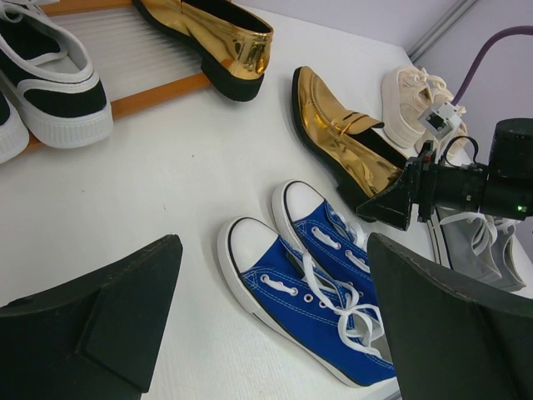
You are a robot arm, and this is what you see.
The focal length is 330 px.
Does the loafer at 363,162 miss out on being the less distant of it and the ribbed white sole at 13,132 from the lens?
yes
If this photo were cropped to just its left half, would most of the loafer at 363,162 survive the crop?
no
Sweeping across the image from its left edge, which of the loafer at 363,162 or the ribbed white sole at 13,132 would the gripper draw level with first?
the ribbed white sole
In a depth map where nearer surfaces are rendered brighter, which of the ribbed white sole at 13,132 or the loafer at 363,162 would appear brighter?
the ribbed white sole
